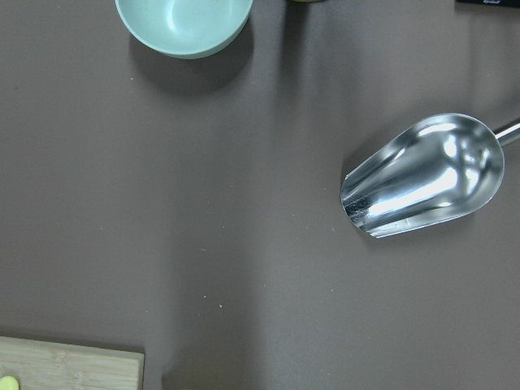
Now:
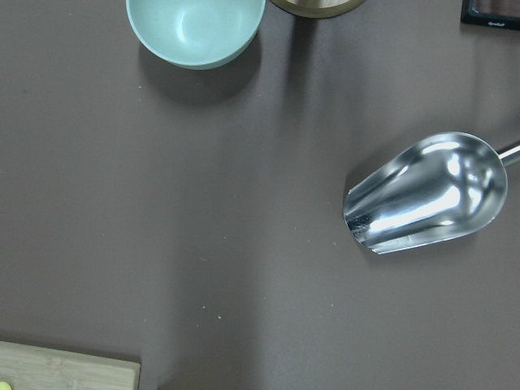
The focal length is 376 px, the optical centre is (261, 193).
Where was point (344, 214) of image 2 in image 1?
[342, 199]
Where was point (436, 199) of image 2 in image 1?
[433, 181]
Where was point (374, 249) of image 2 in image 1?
[372, 233]
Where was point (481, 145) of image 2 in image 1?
[478, 125]
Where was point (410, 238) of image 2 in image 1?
[408, 221]
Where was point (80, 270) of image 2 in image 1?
[81, 264]
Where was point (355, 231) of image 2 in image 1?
[353, 216]
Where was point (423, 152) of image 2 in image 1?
[420, 134]
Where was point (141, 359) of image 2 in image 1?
[145, 349]
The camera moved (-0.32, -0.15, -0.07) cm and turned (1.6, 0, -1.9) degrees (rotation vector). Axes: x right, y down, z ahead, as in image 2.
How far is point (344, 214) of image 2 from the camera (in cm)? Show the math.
In image 1: (342, 199)
Lens distortion: small
With the camera's turn undone = (342, 199) rotated by (-1.6, 0, 1.9) degrees = (342, 212)
Shift in x = 342 - 344 = -2 px, too small to triangulate
Depth by eye ≈ 38.7 cm
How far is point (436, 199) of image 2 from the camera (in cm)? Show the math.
In image 1: (433, 181)
Lens distortion: small
With the camera's turn undone = (433, 181) rotated by (-1.6, 0, 1.9) degrees = (433, 197)
Shift in x = 433 - 436 = -3 px, too small to triangulate
Depth by eye ≈ 36.2 cm
